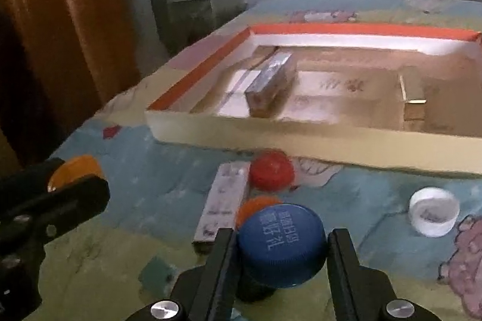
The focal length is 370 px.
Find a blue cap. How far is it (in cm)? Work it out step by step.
Pixel: (284, 237)
Endpoints: (273, 205), (293, 287)
Apparent span = √((293 − 273)² + (287 − 205)²) = 84 px
Actual span ≈ 2.8 cm
Depth = focal length × actual span ÷ apparent span = 370 × 2.8 ÷ 84 = 12.3 cm
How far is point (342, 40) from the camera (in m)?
0.440
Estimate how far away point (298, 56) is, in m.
0.433
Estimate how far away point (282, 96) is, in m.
0.356
